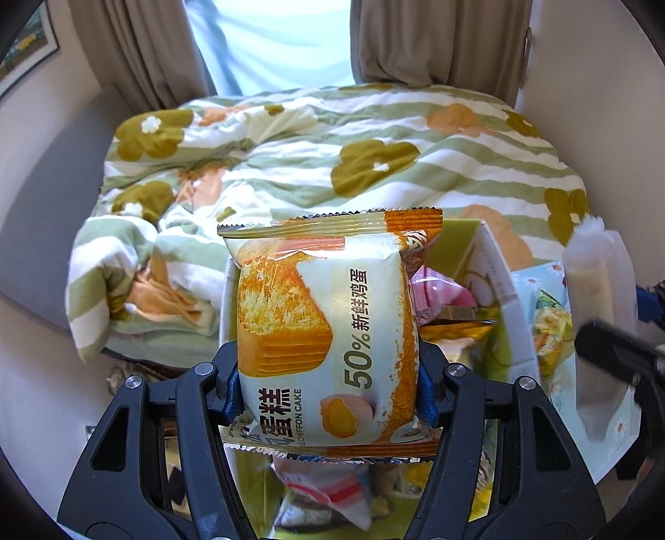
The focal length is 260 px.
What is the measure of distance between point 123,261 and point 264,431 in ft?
1.887

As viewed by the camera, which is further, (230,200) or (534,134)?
(534,134)

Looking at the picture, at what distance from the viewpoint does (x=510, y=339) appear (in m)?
0.189

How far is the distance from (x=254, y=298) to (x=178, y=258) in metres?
0.449

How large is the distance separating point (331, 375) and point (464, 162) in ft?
2.520

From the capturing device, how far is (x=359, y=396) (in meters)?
0.070

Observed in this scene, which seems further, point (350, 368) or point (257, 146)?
point (257, 146)

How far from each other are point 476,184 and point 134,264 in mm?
940

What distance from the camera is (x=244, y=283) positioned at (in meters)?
0.085

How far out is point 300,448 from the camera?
0.074 m

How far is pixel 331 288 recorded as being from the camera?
81 mm

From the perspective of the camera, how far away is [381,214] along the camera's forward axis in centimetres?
10.6

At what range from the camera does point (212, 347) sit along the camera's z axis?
0.550 meters

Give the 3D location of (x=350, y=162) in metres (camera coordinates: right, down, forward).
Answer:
(0.055, -0.268, 0.701)

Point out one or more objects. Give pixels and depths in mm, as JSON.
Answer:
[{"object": "box", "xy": [505, 299], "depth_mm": 201}, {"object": "cake packet", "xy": [328, 332], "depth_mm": 76}]

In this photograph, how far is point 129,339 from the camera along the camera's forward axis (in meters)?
0.515

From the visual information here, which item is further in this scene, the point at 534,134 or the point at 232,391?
the point at 534,134

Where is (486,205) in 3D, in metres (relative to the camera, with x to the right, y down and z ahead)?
(0.436, -0.141, 0.614)
